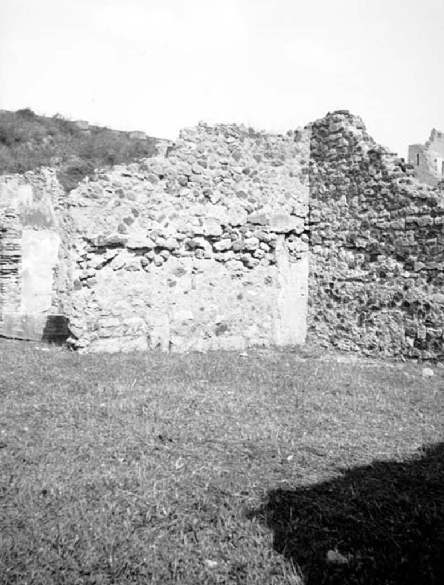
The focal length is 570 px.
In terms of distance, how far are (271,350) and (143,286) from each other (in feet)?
7.04

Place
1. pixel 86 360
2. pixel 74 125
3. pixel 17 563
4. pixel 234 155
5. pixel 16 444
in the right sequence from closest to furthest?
pixel 17 563 → pixel 16 444 → pixel 86 360 → pixel 234 155 → pixel 74 125

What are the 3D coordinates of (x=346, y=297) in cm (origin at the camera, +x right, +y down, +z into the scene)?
(186, 8, 852)

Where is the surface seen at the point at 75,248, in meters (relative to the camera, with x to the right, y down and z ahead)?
(-1.89, -0.56, 7.31)

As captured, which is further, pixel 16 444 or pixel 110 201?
pixel 110 201

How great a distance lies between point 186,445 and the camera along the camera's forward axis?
420 cm

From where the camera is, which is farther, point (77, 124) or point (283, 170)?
point (77, 124)

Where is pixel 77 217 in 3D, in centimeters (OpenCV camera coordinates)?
(-184, -95, 728)

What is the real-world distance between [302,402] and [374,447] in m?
1.17

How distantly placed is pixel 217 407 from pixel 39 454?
172 centimetres

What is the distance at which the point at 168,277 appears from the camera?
311 inches

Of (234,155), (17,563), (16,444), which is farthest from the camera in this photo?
(234,155)

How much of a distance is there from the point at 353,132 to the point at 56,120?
75.3 feet

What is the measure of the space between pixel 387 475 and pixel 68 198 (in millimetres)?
5234

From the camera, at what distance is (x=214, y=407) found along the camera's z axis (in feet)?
16.8

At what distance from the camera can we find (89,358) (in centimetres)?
706

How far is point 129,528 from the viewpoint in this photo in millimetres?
2963

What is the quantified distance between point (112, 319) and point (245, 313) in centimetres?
205

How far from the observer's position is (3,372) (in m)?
6.31

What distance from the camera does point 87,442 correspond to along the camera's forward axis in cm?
416

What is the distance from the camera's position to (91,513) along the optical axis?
10.1ft

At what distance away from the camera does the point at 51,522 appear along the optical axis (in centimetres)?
299
